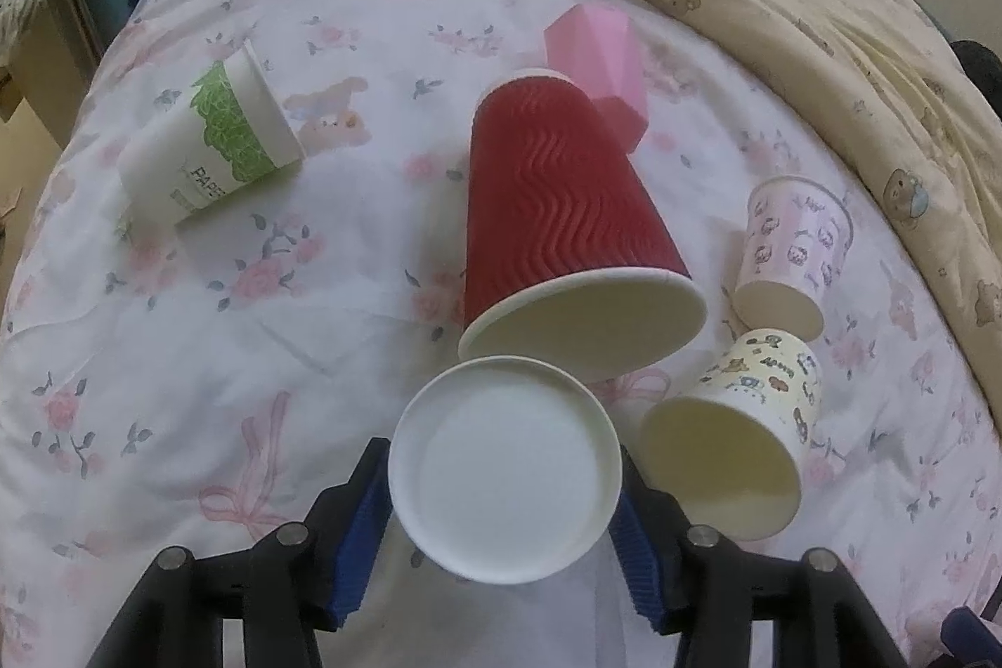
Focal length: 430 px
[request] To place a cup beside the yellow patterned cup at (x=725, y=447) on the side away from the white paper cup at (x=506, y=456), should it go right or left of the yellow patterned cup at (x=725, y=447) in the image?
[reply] Right
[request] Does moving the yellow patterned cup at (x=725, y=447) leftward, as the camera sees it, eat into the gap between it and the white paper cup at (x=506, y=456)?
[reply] Yes
